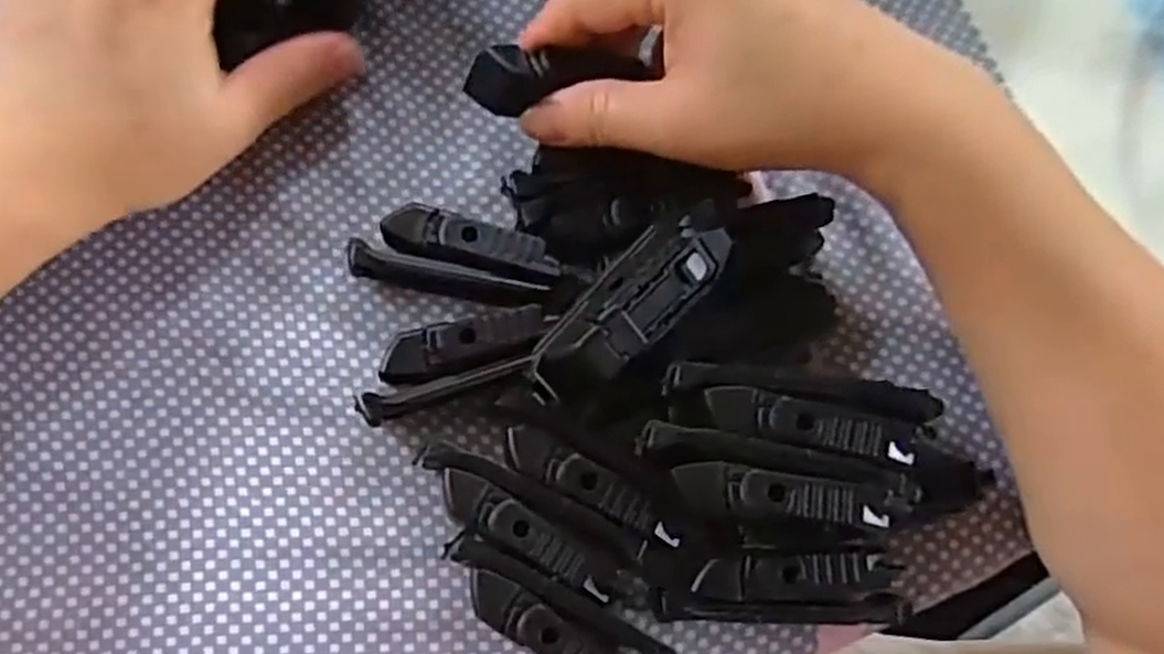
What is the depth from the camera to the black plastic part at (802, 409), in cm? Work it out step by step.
Opposite edges: (665, 386), (938, 431)
Physical size parallel to the image plane: about 8.1 cm
Size in the image = sqrt((938 - 665)^2 + (431 - 386)^2) = 277 px
Focal length: about 840 px
Distance from the camera = focal length * physical size / size in the image = 840 * 8.1 / 277 = 24.6 cm
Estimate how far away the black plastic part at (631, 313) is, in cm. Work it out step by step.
Opposite edges: (720, 212), (549, 395)
Physical size parallel to the image plane: about 7.5 cm
Size in the image = sqrt((720 - 549)^2 + (395 - 212)^2) = 250 px
Distance from the camera = focal length * physical size / size in the image = 840 * 7.5 / 250 = 25.2 cm
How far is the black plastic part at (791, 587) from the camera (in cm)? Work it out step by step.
Opposite edges: (655, 589), (898, 589)
Physical size parallel to the image plane: about 7.7 cm
Size in the image = 898 - 655 = 243 px
Distance from the camera = focal length * physical size / size in the image = 840 * 7.7 / 243 = 26.6 cm
